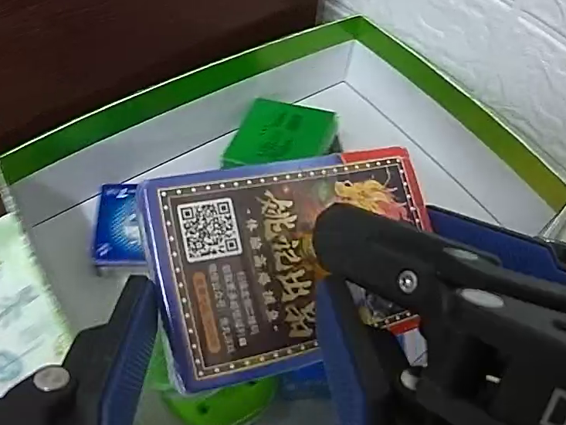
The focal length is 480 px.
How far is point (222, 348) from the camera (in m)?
0.11
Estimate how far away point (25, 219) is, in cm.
26.7
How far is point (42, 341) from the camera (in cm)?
23.4
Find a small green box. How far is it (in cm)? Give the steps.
Location: (274, 133)
Edge pixels: (236, 133), (337, 123)
Apparent span = √((337 − 236)² + (133 − 123)²) = 101 px
Physical span ≈ 6.6 cm
Depth = focal length × physical span ÷ apparent span = 480 × 6.6 ÷ 101 = 31.4 cm
